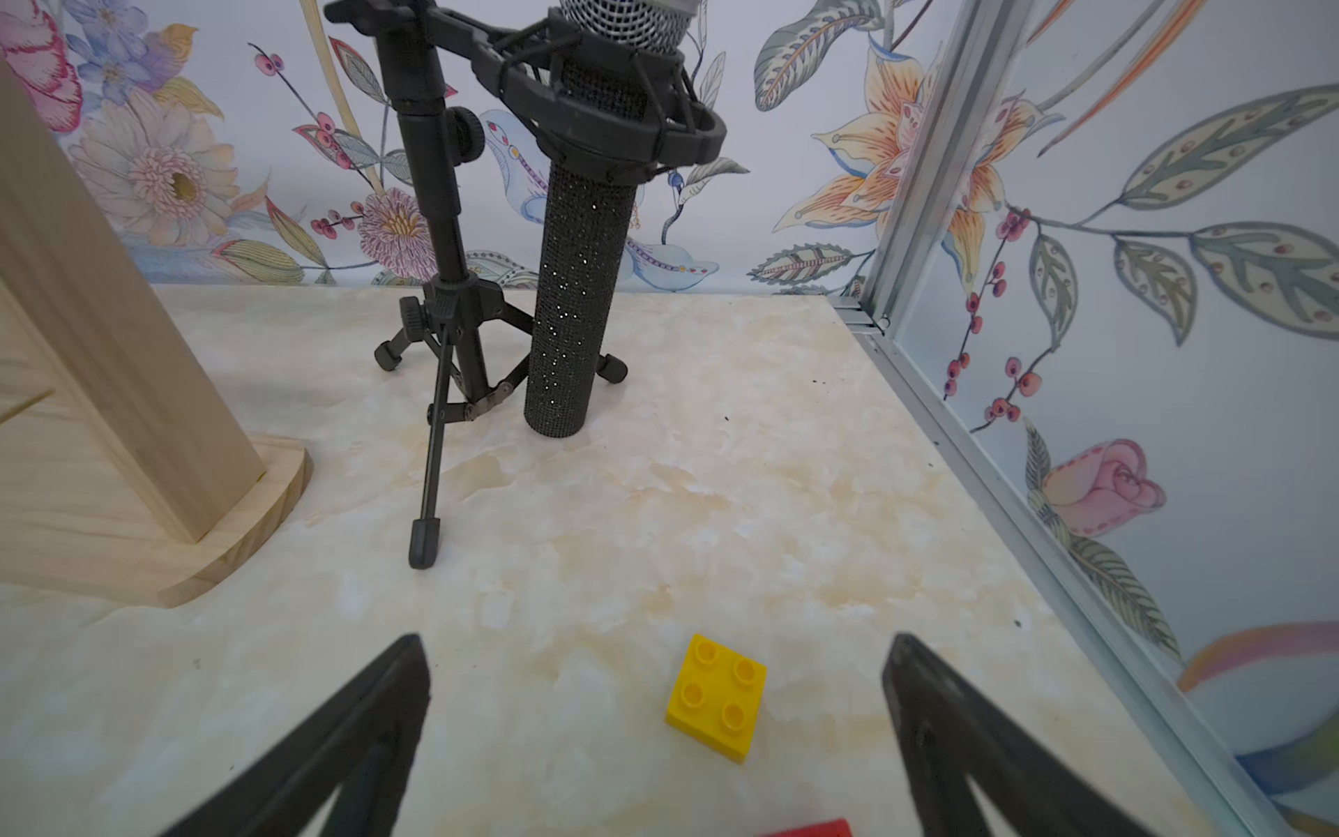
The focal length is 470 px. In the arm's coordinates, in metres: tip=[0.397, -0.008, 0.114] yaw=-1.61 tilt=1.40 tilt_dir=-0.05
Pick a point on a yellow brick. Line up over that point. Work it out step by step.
Yellow brick: at (715, 698)
Going straight down, the gripper lands at: (637, 832)
Gap right in the image ≈ 0.029 m
Gap up in the image ≈ 0.035 m
Image right, in the arm's axes = (cos(yaw), sin(yaw)) = (cos(-1.61), sin(-1.61)) = (-0.039, -0.999)
Image up, in the arm's axes = (-sin(yaw), cos(yaw)) = (0.999, -0.039)
Move = gap right * image right + gap up * image up = 0.029 * (-0.039, -0.999) + 0.035 * (0.999, -0.039) = (0.034, -0.030) m
New position = tip + move = (0.397, -0.008) + (0.034, -0.030) = (0.431, -0.038) m
Distance to move = sqrt(0.034^2 + (-0.030)^2) = 0.045 m
Lined up before the move (within 0.02 m)? 0.045 >= 0.02, so no
